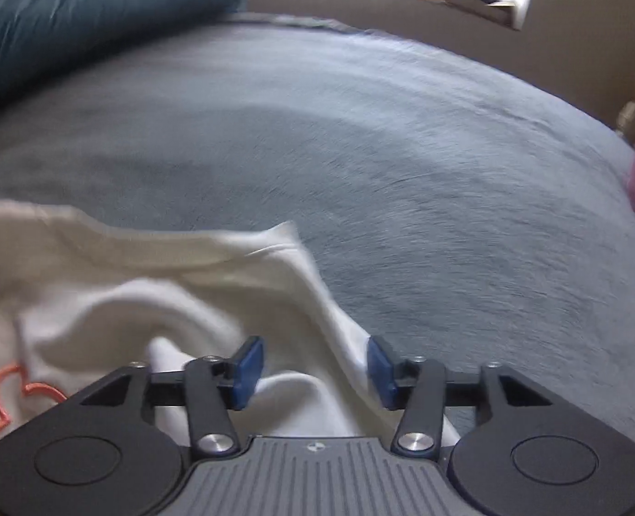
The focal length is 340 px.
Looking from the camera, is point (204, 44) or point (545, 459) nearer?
point (545, 459)

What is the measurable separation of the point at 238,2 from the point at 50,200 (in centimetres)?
81.8

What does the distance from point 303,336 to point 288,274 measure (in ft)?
0.096

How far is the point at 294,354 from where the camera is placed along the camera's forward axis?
15.0 cm

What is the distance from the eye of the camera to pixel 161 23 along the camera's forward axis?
58.4 centimetres

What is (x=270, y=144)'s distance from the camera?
0.915 feet

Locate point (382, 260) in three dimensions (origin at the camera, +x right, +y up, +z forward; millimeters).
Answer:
(39, -2, 206)

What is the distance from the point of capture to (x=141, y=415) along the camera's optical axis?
0.063m

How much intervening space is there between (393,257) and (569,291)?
0.144 metres

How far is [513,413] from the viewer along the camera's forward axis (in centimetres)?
6.1

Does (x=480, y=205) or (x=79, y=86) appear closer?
(x=480, y=205)

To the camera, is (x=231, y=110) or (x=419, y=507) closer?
(x=419, y=507)

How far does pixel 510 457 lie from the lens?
0.158ft

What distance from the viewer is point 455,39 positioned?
1049 mm

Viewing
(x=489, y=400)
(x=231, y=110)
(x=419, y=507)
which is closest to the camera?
(x=419, y=507)

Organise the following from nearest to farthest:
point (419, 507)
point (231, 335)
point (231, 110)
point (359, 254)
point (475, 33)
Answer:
point (419, 507), point (231, 335), point (359, 254), point (231, 110), point (475, 33)

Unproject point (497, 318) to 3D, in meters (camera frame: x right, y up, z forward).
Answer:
(0.108, -0.036, 0.185)

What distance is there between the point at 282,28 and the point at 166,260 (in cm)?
66.9

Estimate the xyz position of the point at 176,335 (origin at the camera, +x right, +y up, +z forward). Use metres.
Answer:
(-0.064, -0.035, 0.145)

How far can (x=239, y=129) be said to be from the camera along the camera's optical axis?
0.292 meters

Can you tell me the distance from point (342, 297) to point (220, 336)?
0.069 metres

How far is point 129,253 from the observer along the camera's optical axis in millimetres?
161

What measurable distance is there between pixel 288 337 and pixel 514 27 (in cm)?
147.3
